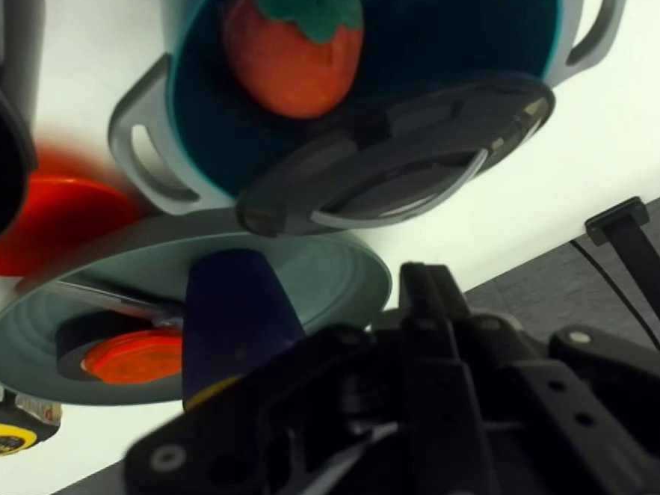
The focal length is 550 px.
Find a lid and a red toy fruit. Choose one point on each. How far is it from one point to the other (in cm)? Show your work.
Lid: pixel (398, 153), depth ≈ 15.6 cm
Red toy fruit: pixel (294, 57), depth ≈ 17.8 cm
Difference across the image ≈ 4.6 cm
Depth difference = 17.8 - 15.6 = 2.2 cm
Distance = sqrt(difference across the image^2 + depth difference^2) = sqrt(4.6^2 + 2.2^2) = 5.1 cm
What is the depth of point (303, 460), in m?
0.109
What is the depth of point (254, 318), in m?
0.293
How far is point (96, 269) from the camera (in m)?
0.307
